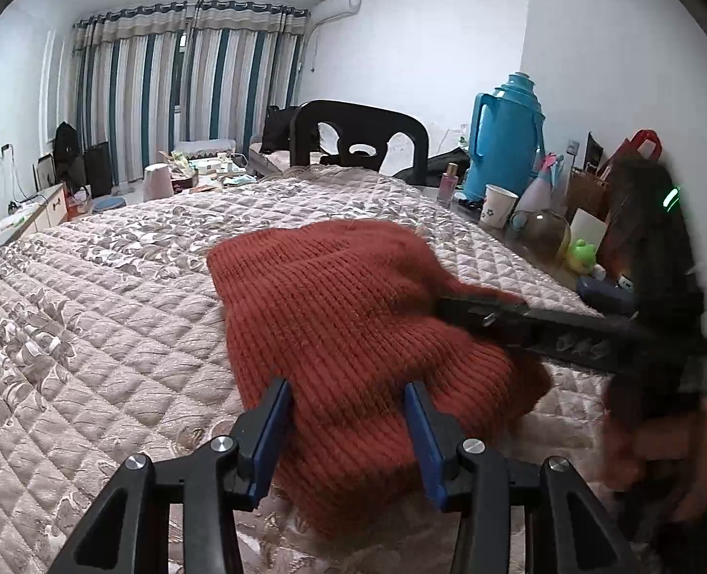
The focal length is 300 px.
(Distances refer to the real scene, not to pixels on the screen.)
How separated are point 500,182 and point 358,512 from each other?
2.271ft

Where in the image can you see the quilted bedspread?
[81, 344]

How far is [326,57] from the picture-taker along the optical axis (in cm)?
297.9

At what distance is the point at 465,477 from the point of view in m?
0.07

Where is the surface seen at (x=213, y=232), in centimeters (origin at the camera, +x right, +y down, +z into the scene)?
(-17.0, -6.8, 33.4)

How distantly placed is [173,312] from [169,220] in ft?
0.69

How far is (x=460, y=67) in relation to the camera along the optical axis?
5.657ft

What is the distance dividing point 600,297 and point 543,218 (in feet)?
0.65

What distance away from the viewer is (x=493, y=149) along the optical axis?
1.895ft

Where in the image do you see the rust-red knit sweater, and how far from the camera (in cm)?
(351, 324), 13.5 cm

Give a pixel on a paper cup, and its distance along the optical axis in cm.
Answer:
(498, 207), 53.8 cm

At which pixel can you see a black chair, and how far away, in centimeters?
(358, 136), 65.7 centimeters

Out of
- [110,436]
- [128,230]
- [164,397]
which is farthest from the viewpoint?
[128,230]

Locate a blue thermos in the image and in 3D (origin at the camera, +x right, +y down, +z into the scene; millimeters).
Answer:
(508, 138), at (345, -338, 551)

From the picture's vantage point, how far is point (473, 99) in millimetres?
1743

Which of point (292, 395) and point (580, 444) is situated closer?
point (292, 395)

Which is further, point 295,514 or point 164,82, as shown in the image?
point 164,82

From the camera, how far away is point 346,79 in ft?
9.17

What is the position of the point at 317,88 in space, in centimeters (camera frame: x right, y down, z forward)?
(-43.3, -256.6, 325.0)

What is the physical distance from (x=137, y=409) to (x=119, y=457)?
0.04m

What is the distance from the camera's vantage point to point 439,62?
73.07 inches

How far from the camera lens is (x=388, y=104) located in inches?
94.14
